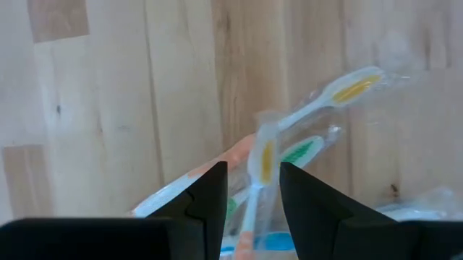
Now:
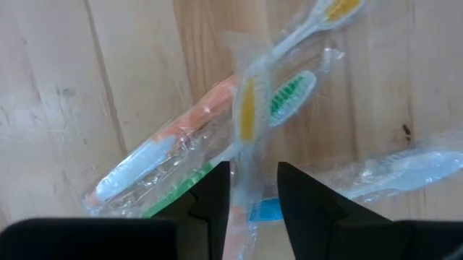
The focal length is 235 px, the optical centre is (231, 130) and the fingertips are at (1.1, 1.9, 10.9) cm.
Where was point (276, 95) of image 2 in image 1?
[289, 152]
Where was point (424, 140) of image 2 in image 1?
[410, 198]
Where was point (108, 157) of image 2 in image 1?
[148, 184]
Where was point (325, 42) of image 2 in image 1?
[332, 117]
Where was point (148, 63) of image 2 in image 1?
[192, 115]
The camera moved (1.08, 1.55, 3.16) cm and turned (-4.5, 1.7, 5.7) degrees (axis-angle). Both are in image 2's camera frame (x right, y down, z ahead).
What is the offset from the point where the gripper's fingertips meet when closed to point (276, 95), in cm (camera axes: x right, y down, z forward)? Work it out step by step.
Same point in image 1: (289, 152)
Lens distortion: small
Corrected for the turn = (289, 152) rotated by (4.5, -1.7, -5.7) degrees = (282, 128)
Parallax in y = 128 − 95 = 33 px
Pixels from centre = 128 − 130 = -2 px
Depth = (focal length × move down − pixels from centre × move ahead) ÷ parallax = (235 × 1.55 − (-2) × 3.16) ÷ 33 = (364.25 − (-6.32)) ÷ 33 = 370.57 ÷ 33 = 11.2 cm
Right of the camera = (x − centre x) × depth ÷ focal length = (276 − 231) × 11.2 ÷ 235 = 2.1 cm
Down from the camera = (y − centre y) × depth ÷ focal length = (95 − 130) × 11.2 ÷ 235 = -1.7 cm
Offset = (right, down, depth) − fingertips = (2.1, -1.7, 11.2) − (1.1, 1.9, 10.9) = (1.0, -3.6, 0.3) cm
Between the fingers? no
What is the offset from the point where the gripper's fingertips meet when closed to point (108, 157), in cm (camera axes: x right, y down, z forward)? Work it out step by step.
Same point in image 1: (148, 184)
Lens distortion: small
Corrected for the turn = (148, 184) rotated by (4.5, -1.7, -5.7) degrees = (146, 174)
Parallax in x = 146 − 108 = 38 px
Pixels from centre = 146 − 231 = -85 px
Depth = (focal length × move right − pixels from centre × move ahead) ÷ parallax = (235 × 1.08 − (-85) × 3.16) ÷ 38 = (253.8 − (-268.6)) ÷ 38 = 522.4 ÷ 38 = 13.7 cm
Right of the camera = (x − centre x) × depth ÷ focal length = (108 − 231) × 13.7 ÷ 235 = -7.2 cm
Down from the camera = (y − centre y) × depth ÷ focal length = (157 − 130) × 13.7 ÷ 235 = 1.6 cm
Offset = (right, down, depth) − fingertips = (-7.2, 1.6, 13.7) − (1.1, 1.9, 10.9) = (-8.3, -0.3, 2.8) cm
Between the fingers? no
